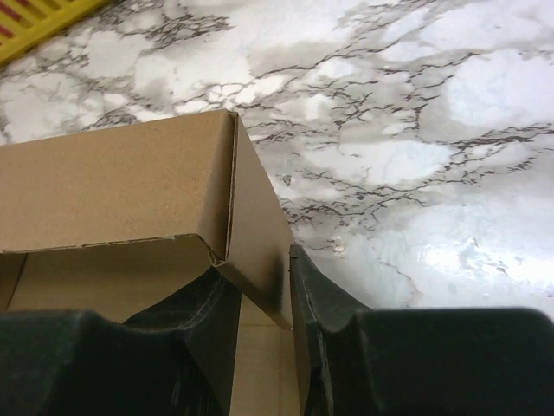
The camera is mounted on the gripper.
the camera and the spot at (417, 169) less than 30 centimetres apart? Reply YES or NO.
YES

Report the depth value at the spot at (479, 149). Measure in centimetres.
Close to 16.6 centimetres.

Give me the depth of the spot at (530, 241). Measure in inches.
Depth: 6.0 inches.

